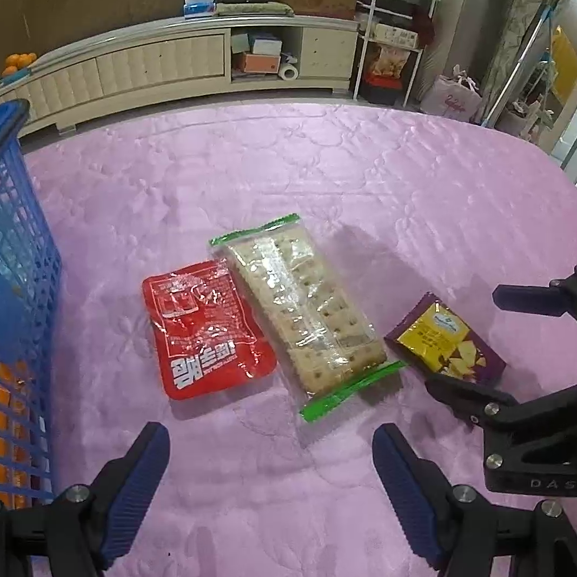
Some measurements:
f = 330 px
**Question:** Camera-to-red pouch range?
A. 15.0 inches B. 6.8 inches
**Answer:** B

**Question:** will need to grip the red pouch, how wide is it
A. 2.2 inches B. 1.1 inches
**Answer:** A

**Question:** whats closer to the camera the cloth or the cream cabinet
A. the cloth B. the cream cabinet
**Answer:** A

